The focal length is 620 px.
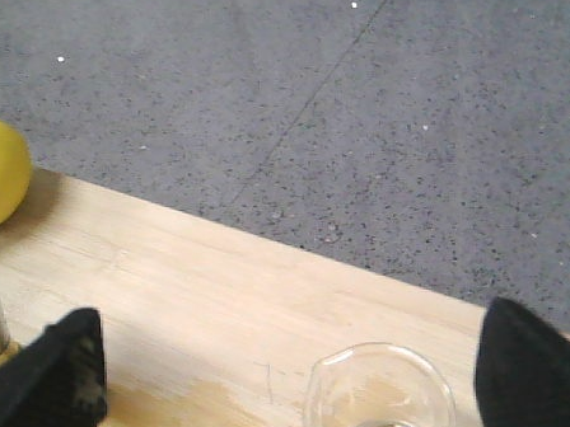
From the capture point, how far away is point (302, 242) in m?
0.36

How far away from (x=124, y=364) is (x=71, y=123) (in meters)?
0.25

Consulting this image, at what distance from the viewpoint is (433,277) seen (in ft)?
1.08

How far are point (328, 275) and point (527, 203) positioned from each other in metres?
0.13

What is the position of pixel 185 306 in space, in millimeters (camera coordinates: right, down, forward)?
(-51, 47, 322)

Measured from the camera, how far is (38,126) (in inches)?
19.38

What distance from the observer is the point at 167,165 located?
431 mm

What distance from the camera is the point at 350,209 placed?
1.230ft

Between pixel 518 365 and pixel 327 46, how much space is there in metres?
0.43

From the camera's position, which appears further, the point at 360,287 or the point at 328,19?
the point at 328,19

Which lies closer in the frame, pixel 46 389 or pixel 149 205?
pixel 46 389

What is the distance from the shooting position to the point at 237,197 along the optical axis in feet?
1.30

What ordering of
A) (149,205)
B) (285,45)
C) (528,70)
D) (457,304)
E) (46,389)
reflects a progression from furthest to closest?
(285,45)
(528,70)
(149,205)
(457,304)
(46,389)

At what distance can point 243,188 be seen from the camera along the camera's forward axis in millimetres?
403

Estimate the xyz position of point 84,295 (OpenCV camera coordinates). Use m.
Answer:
(-0.107, 0.044, 0.340)

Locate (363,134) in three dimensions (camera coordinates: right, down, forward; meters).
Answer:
(0.053, -0.054, 0.420)

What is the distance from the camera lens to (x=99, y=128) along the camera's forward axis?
1.560 feet

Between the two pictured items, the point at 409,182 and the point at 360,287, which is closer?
the point at 360,287

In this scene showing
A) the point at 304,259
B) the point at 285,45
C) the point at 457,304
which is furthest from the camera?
the point at 285,45

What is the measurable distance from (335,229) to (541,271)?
0.11 meters

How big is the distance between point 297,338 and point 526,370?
0.677 feet

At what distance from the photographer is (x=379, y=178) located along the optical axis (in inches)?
15.31

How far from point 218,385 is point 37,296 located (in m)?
0.12
